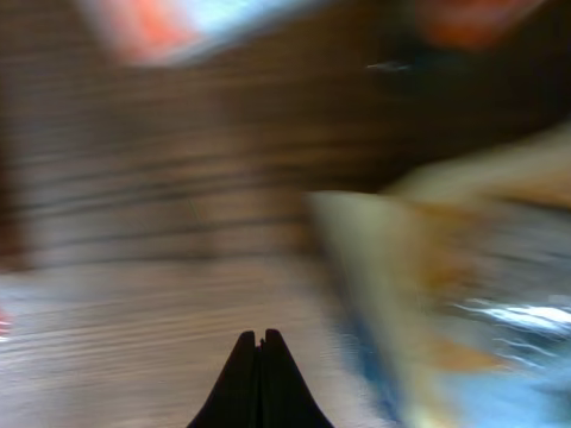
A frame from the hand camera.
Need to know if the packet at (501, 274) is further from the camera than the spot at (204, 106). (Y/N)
Y
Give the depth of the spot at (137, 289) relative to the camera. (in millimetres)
Around 111mm
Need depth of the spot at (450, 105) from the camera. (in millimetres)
Around 101mm
